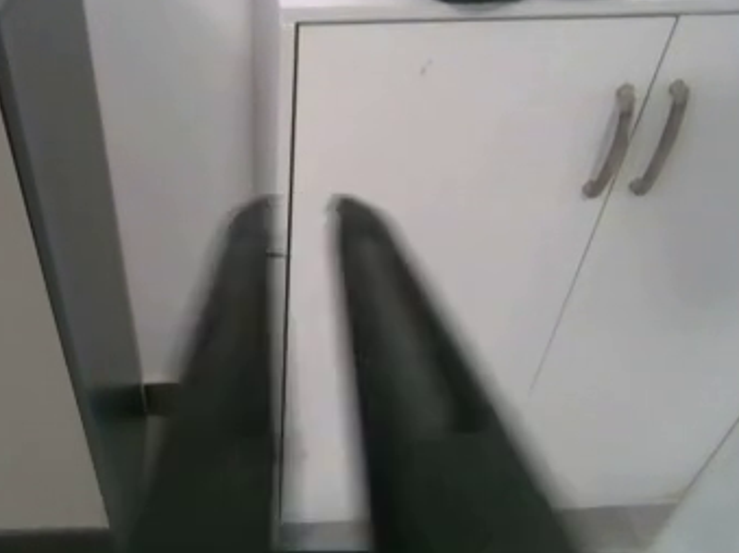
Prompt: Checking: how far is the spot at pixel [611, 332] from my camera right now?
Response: 0.715 metres

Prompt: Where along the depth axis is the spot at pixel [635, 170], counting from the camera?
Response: 0.585 metres

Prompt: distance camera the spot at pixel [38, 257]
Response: 0.518 metres

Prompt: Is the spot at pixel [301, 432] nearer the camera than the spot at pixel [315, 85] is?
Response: no

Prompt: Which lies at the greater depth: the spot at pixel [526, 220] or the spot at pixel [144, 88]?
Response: the spot at pixel [144, 88]

